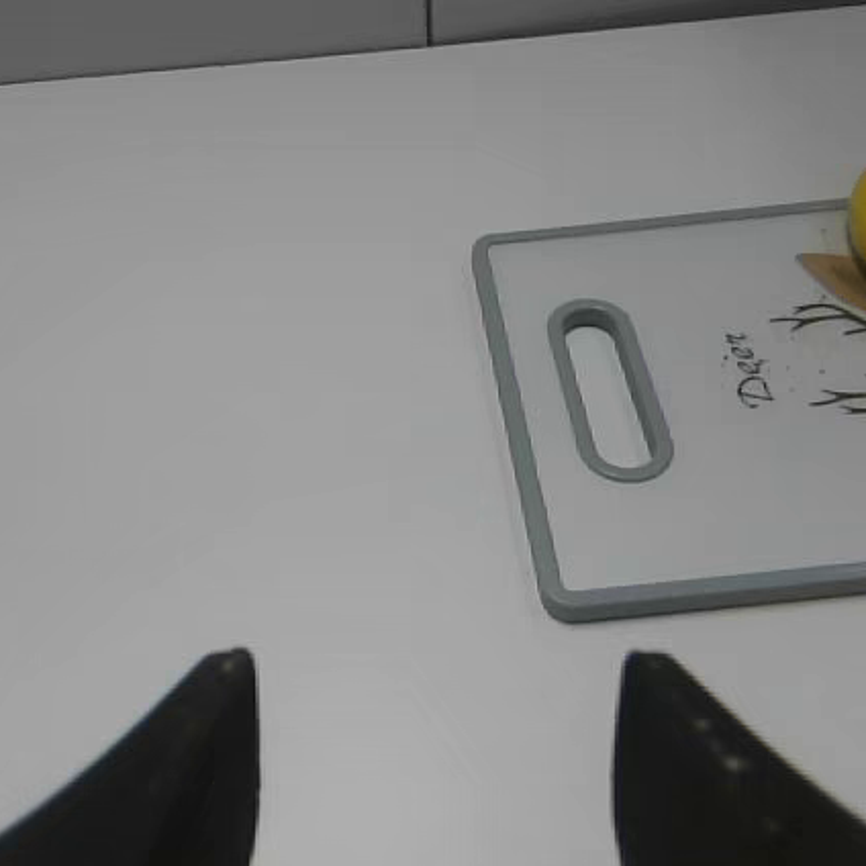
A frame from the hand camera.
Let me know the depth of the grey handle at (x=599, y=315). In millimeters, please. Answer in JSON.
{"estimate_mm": 482}
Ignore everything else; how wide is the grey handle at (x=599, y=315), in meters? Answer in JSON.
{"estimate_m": 0.040}
